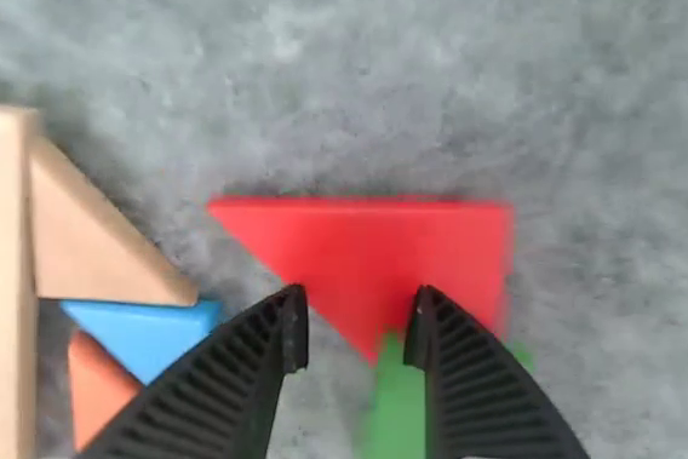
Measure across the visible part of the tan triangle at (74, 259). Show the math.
True span ≈ 2.6 cm
Endpoints: (39, 295), (122, 213)
Span in the image = sqrt((122 - 39)^2 + (295 - 213)^2) = 117 px
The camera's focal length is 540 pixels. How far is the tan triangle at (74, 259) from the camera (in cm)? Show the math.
Distance from the camera = focal length * true span / span in the image = 540 * 2.6 / 117 = 12.0 cm
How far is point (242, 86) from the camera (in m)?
0.12
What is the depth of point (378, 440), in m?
0.13
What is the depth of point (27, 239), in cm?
11.9
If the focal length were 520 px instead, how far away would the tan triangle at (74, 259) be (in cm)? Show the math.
Distance from the camera = focal length * true span / span in the image = 520 * 2.6 / 117 = 11.6 cm
